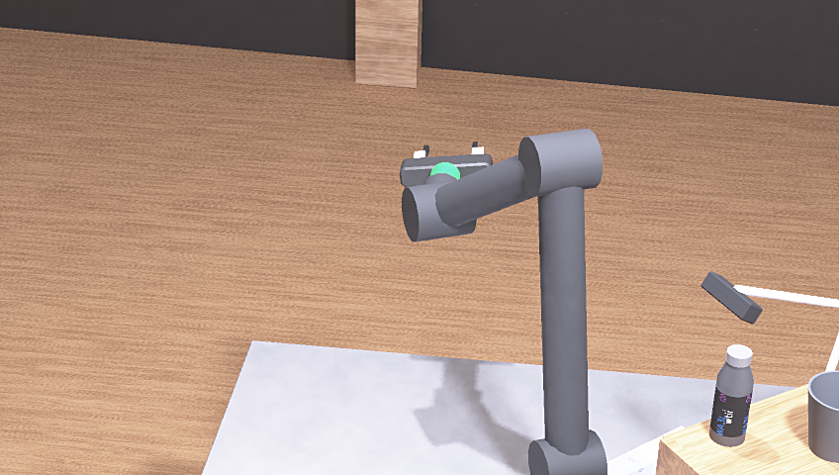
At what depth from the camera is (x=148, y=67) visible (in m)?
5.258

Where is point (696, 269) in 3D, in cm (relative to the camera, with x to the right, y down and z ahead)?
(74.0, 8.6, 420.6)

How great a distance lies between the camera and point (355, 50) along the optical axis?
5326 millimetres

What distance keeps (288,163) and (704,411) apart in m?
2.388

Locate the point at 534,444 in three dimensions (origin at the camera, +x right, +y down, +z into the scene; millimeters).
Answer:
(162, 292, 2215)

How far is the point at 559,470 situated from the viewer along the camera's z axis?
218.0cm

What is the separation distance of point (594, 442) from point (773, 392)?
480 millimetres

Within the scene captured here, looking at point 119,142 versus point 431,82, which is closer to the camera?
point 119,142

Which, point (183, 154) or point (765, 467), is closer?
point (765, 467)

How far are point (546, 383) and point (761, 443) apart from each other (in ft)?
1.129

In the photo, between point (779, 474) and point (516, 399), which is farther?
point (516, 399)

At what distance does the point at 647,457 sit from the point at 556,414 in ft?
0.745

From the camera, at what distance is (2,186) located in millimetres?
4521

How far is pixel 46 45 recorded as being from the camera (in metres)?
5.403

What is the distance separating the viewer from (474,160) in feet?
7.881

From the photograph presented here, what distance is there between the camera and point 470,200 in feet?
7.166

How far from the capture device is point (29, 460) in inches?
135.55
